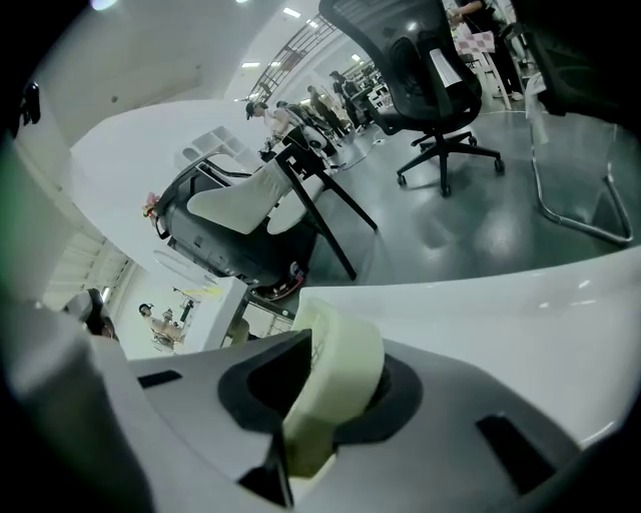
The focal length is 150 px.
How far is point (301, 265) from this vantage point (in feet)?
3.588

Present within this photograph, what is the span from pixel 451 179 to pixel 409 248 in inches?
21.07

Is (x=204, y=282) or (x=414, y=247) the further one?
(x=414, y=247)

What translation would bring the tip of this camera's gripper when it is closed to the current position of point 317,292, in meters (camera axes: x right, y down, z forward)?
(0.001, -0.012, 0.066)

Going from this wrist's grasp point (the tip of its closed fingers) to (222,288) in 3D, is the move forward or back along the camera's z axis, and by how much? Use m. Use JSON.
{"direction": "forward", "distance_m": 0.341}

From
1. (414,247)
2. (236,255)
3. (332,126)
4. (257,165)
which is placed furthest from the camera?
(332,126)

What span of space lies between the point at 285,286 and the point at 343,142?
3822 millimetres

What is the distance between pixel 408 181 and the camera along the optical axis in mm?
925

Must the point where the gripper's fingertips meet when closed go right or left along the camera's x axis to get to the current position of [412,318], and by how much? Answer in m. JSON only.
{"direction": "right", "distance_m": 0.076}

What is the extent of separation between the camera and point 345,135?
369.5 cm

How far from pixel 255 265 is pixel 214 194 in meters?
0.559

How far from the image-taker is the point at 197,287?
0.452m

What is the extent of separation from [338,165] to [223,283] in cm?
241.7

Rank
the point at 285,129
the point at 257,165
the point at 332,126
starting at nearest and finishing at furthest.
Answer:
the point at 285,129
the point at 257,165
the point at 332,126

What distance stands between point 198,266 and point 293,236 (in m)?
0.809

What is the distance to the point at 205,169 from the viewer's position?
28.62 inches

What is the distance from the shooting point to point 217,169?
789mm

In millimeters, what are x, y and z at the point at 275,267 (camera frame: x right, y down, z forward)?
(-316, 68, 978)

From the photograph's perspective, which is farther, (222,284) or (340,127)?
(340,127)

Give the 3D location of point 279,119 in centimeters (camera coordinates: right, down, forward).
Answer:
(-54.6, -172.0, 147.7)

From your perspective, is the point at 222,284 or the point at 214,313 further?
the point at 222,284

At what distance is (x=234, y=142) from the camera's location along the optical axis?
6.374ft

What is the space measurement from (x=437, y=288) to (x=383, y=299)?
0.047 metres

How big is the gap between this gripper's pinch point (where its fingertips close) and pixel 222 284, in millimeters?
505

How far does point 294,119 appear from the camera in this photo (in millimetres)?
1597

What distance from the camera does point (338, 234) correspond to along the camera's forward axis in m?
1.129

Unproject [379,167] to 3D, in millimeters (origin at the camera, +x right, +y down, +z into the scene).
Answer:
(544, -871, 1311)
